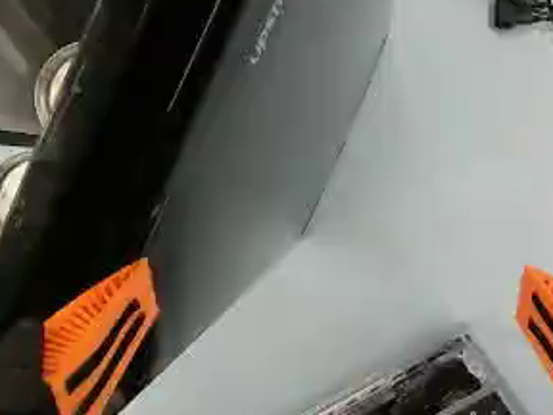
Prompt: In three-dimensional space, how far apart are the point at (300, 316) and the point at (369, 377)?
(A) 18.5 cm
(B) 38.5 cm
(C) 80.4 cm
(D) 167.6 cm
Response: A

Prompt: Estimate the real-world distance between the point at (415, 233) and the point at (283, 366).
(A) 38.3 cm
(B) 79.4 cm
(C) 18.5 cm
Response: A

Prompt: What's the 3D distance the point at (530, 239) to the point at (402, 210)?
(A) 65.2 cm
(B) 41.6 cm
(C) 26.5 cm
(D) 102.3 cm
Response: C

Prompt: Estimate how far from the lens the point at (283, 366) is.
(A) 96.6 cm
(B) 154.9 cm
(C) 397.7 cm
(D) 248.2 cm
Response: A

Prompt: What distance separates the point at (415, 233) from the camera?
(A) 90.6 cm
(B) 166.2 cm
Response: A

